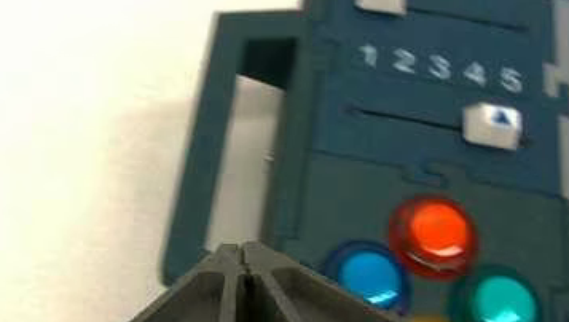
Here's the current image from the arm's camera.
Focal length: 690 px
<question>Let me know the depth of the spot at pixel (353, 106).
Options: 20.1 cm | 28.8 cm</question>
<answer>28.8 cm</answer>
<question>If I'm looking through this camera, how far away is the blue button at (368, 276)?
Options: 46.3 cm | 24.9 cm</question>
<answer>24.9 cm</answer>
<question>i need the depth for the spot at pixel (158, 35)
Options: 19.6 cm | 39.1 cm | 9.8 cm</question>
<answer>39.1 cm</answer>
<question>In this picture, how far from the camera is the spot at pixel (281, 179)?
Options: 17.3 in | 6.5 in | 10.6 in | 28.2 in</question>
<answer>10.6 in</answer>
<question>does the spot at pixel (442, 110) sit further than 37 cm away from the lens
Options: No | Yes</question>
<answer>No</answer>
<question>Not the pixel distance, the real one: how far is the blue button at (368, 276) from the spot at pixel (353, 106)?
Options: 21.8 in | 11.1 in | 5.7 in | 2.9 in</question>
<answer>2.9 in</answer>
